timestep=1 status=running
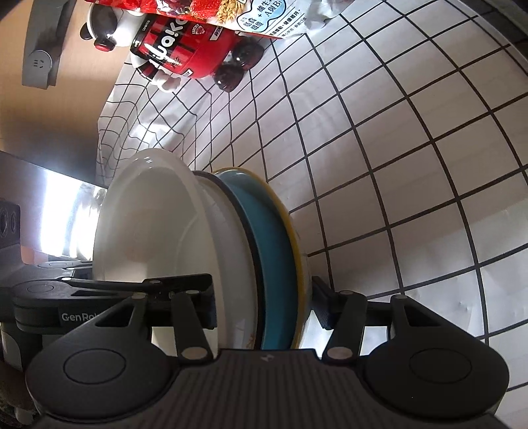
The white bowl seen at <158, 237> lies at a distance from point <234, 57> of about 270 millimeters.
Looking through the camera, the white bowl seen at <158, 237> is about 148 millimeters away.
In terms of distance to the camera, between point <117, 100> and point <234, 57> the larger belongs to point <117, 100>.
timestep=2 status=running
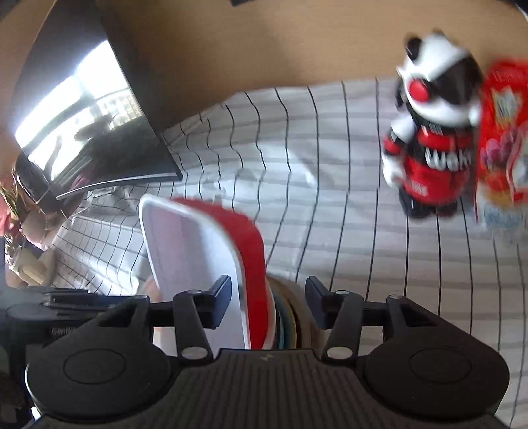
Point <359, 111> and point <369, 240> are 193 millimeters apart.
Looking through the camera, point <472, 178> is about 214 millimeters away.
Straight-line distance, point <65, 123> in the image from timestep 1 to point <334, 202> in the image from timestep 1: 608 millimeters.
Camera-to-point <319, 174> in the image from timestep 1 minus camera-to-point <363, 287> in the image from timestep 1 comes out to 42 millimeters.
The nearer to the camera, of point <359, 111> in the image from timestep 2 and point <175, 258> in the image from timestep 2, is point <175, 258> in the image from timestep 2.
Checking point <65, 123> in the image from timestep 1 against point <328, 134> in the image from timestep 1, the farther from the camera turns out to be point <65, 123> in the image from timestep 1.
